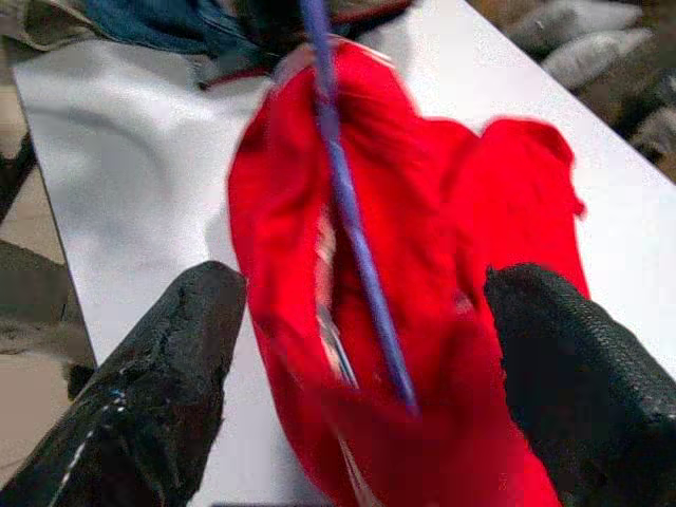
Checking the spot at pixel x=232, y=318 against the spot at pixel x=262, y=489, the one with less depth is the spot at pixel x=232, y=318.
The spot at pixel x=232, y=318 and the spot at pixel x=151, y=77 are 0.363 meters apart.
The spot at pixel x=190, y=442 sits 0.065 meters from the camera.
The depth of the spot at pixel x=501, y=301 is 0.097 meters.
